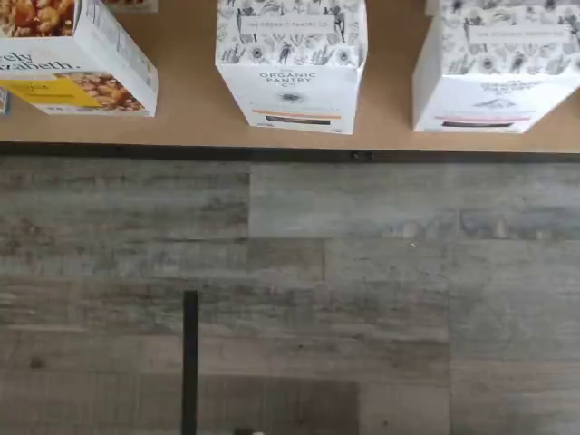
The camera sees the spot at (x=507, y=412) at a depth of 25 inches.
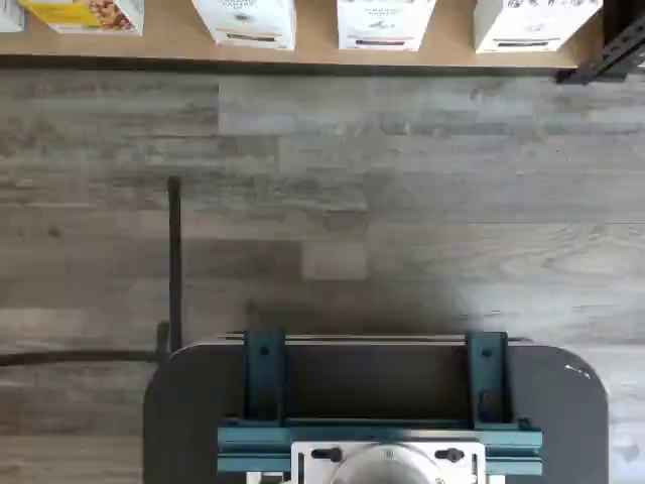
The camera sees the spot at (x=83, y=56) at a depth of 37 inches.
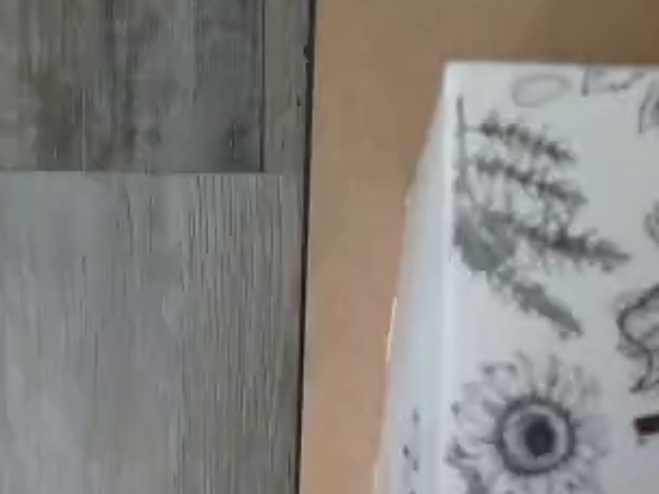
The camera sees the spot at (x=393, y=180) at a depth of 12 inches.
